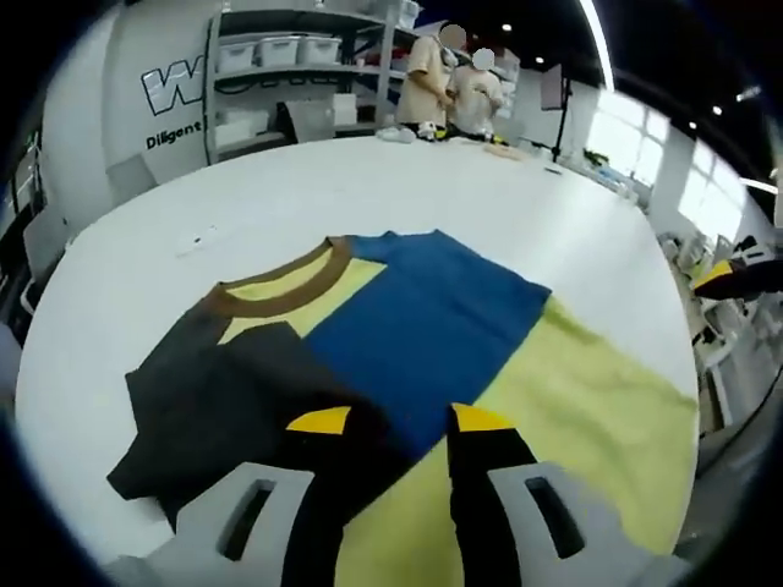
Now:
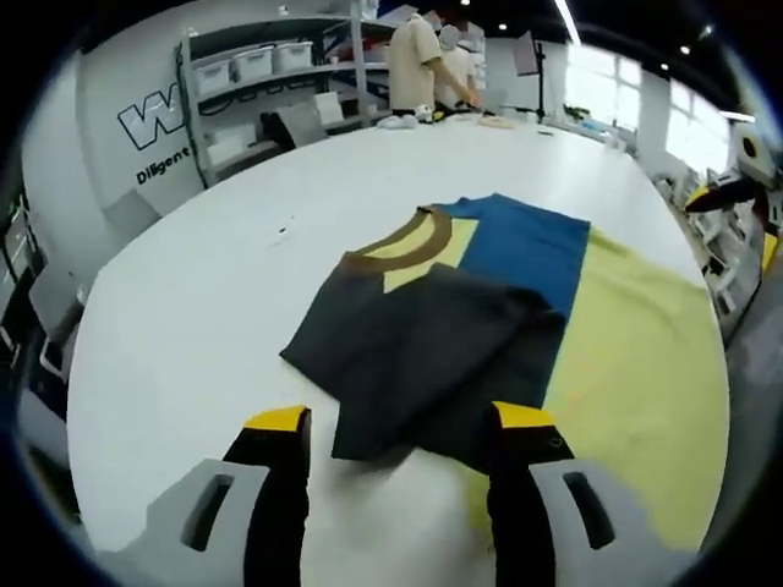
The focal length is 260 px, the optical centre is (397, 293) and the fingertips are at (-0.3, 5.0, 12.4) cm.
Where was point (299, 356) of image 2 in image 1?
[137, 385]
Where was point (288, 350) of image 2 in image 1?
[132, 374]
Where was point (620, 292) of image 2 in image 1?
[551, 412]
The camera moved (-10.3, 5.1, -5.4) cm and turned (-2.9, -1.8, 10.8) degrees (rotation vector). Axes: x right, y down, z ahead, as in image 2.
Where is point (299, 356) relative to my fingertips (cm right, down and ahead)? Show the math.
In image 1: (137, 385)
Lens distortion: too large to triangulate
Estimated depth ≈ 16.8 cm
Right of the camera ≈ -6.8 cm
Down from the camera ≈ 4.4 cm
Offset = (right, down, depth) - fingertips = (-6.8, 4.4, 16.8) - (-0.3, 5.0, 12.4) = (-6.5, -0.6, 4.4) cm
Between the fingers? no
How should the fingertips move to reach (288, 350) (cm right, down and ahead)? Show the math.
In image 1: (132, 374)
Lens distortion: too large to triangulate
Estimated depth ≈ 17.3 cm
Right of the camera ≈ -7.9 cm
Down from the camera ≈ 4.1 cm
Offset = (right, down, depth) - fingertips = (-7.9, 4.1, 17.3) - (-0.3, 5.0, 12.4) = (-7.6, -0.9, 4.9) cm
Between the fingers? no
